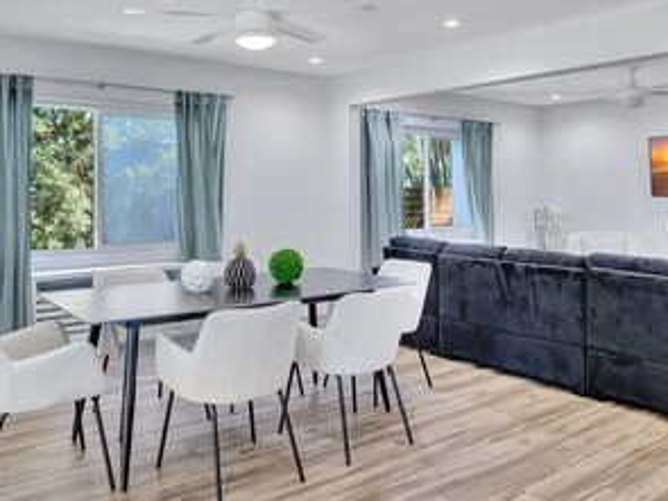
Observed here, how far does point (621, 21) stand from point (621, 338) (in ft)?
6.67

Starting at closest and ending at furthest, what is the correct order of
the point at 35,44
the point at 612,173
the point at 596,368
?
1. the point at 596,368
2. the point at 35,44
3. the point at 612,173

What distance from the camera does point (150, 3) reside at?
4.10m

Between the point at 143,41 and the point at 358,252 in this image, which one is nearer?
the point at 143,41

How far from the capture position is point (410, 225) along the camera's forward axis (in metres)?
7.54

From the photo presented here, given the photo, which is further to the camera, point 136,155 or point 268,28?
point 136,155

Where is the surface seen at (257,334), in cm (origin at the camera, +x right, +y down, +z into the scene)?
(-32, 34, 279)

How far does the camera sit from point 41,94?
5.15m

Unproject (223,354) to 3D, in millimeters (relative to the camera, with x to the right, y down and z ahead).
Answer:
(-454, 423, 2776)

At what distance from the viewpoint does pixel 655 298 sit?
3697mm

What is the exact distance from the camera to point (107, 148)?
5.56 meters

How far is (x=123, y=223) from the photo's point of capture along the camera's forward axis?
567 centimetres

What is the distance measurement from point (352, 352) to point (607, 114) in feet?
20.9

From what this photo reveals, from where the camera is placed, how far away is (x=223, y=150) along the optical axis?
5896 millimetres

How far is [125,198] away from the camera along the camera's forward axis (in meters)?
5.67

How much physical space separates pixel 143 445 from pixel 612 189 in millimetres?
6754

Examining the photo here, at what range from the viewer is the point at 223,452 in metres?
3.40

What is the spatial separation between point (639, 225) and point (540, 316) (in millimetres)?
4409

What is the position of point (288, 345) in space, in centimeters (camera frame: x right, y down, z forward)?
(-19, 41, 295)

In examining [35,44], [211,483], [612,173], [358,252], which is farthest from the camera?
[612,173]

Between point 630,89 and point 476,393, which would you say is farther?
point 630,89

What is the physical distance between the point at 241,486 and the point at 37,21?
3.47m

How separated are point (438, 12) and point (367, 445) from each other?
273 cm
